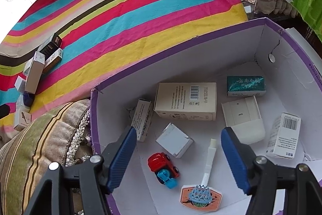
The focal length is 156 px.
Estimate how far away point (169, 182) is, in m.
0.21
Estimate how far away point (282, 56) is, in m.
0.21
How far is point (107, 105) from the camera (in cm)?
23.2
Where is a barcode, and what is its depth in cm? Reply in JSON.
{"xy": [194, 92], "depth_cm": 24.1}
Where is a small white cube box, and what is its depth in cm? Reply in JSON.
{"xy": [174, 142], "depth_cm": 23.0}
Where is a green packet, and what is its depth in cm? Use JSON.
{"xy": [246, 85], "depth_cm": 25.0}
